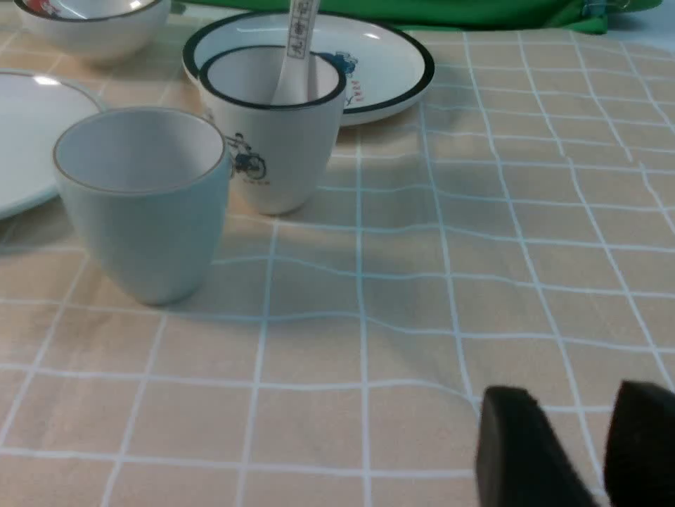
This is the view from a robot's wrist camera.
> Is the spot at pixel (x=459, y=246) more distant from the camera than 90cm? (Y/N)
N
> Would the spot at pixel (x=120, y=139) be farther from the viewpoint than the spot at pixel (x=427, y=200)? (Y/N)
N
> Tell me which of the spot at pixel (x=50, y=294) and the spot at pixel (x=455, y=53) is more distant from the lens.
I think the spot at pixel (x=455, y=53).
